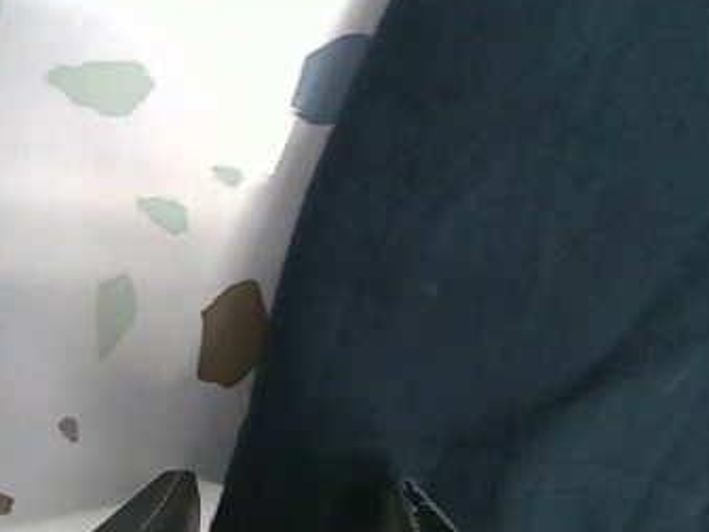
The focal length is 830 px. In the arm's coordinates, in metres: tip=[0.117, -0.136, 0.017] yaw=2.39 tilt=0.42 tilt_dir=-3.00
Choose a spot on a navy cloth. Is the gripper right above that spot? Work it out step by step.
Navy cloth: pixel (640, 273)
Spot straight below the gripper: (284, 482)
Offset right in the image ≈ 0.069 m
Offset up in the image ≈ 0.033 m
Image right, in the arm's axes = (cos(yaw), sin(yaw)) = (cos(2.39), sin(2.39)) = (-0.731, 0.683)
Image up, in the arm's axes = (-sin(yaw), cos(yaw)) = (-0.683, -0.731)
Move = offset right × image right + offset up × image up = 0.069 × (-0.731, 0.683) + 0.033 × (-0.683, -0.731) = (-0.073, 0.023) m
New position = tip + move = (0.117, -0.136) + (-0.073, 0.023) = (0.044, -0.113) m
Length of the move = √((-0.073)² + 0.023²) = 0.077 m
Lined up (within 0.02 m)? 0.077 ≥ 0.02, so no
